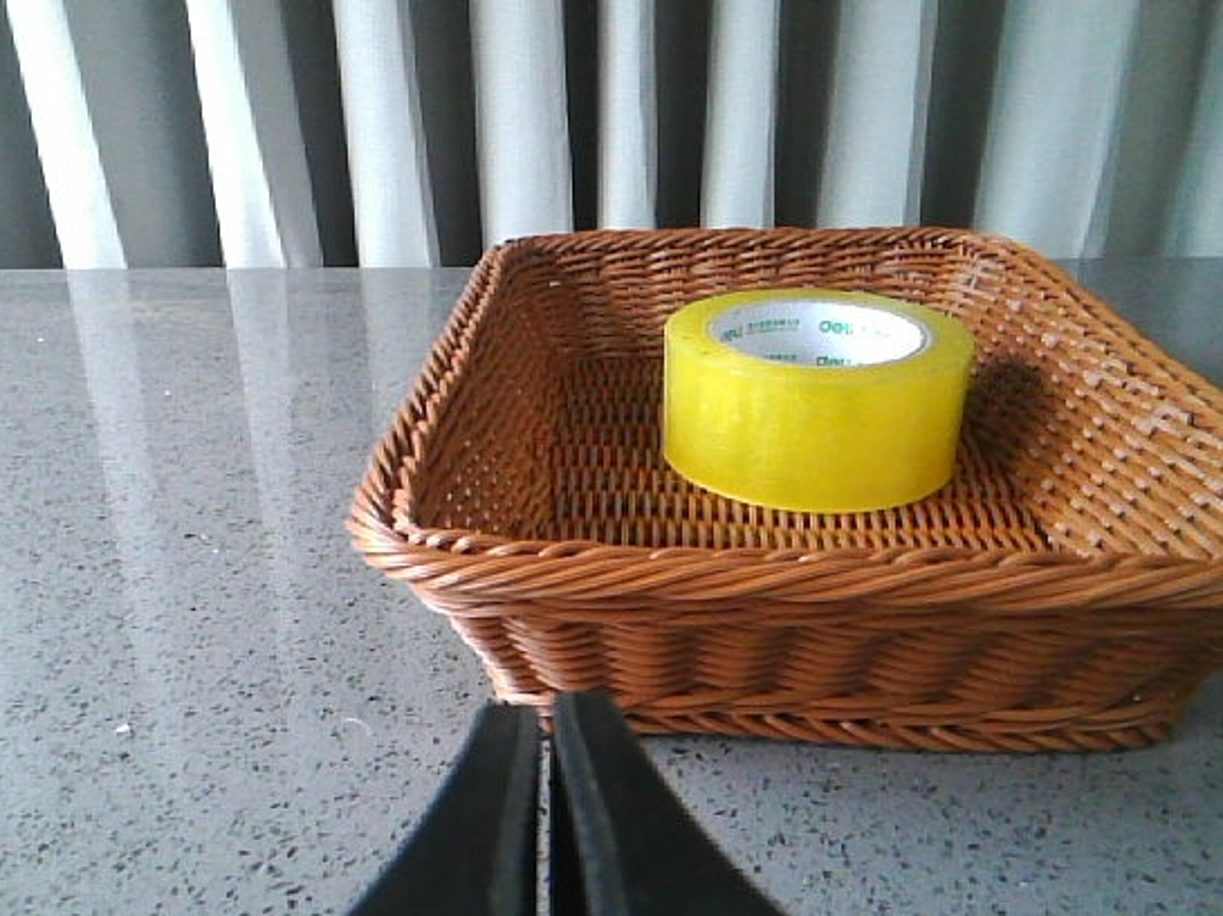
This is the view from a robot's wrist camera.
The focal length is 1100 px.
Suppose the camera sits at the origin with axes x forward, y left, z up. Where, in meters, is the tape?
(0.375, -0.082, 0.031)

